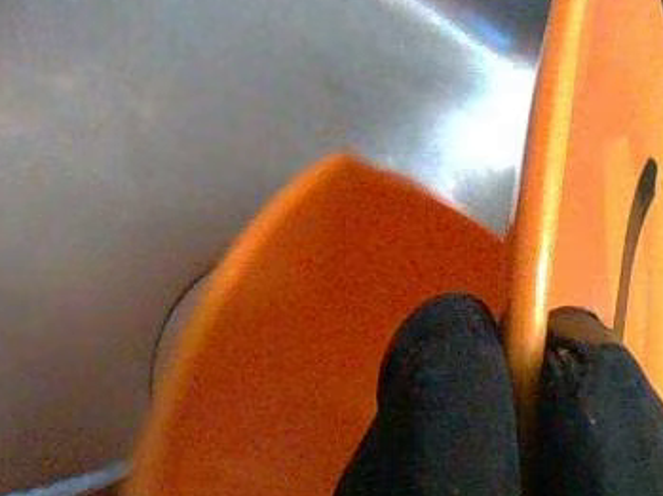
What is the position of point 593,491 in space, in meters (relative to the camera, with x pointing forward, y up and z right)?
(0.062, -0.021, 0.022)

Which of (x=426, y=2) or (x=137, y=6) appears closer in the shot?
(x=137, y=6)

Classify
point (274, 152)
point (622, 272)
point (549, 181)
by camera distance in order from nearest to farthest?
point (549, 181), point (622, 272), point (274, 152)

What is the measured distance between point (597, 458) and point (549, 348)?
0.73 inches

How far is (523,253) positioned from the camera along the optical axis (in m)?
0.085

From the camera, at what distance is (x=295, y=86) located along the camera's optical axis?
0.272 meters

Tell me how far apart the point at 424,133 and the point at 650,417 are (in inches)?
9.75

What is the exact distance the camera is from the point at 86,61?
0.229m

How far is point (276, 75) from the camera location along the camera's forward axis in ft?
0.880

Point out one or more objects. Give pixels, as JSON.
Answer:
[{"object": "orange bowl", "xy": [274, 447]}]

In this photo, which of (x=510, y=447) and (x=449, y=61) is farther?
(x=449, y=61)

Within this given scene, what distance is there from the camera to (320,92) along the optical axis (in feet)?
0.912

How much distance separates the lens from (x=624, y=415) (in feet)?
0.220

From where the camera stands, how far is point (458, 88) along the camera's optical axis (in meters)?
0.322

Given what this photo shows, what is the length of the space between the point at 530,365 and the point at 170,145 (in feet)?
0.575

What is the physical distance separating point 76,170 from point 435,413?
6.78 inches

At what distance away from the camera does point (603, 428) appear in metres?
0.066

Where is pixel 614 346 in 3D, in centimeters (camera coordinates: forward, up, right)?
(7.6, -1.0, 2.9)
